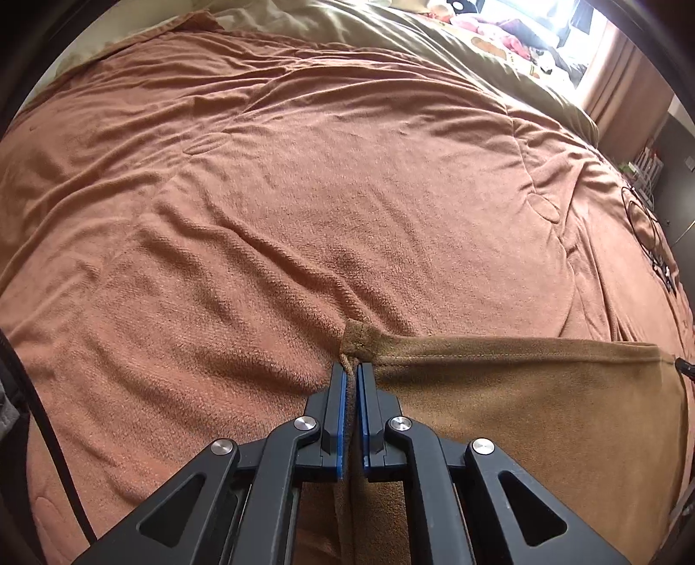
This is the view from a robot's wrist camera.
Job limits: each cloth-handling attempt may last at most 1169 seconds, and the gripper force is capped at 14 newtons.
**Estimate the real-world distance between the spot at pixel (319, 307) and the spot at pixel (285, 408). (Unit: millimetres) Roughly is fine. Reply in plain English.**
It's about 53 millimetres.

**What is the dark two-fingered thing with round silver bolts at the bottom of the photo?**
A gripper

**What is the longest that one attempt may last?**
1169 seconds

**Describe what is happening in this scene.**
A dark two-fingered gripper is at the corner of a folded brown cloth, with its fingertips on either side of the edge. The cloth lies on a wrinkled reddish-orange sheet or blanket. Bright light comes in at the top right, near a curtain and some jumbled items.

**How long would a straight line from the orange blanket at (304, 196) to the spot at pixel (182, 365) be? (Unit: millimetres) Roughly is fine. Reply in plain English.**
My estimate is 141 millimetres.

**which is nearer, the orange blanket at (304, 196) or the spot at pixel (182, 365)
Reply in plain English.**
The spot at pixel (182, 365) is in front.

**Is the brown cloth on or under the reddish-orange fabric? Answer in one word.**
On

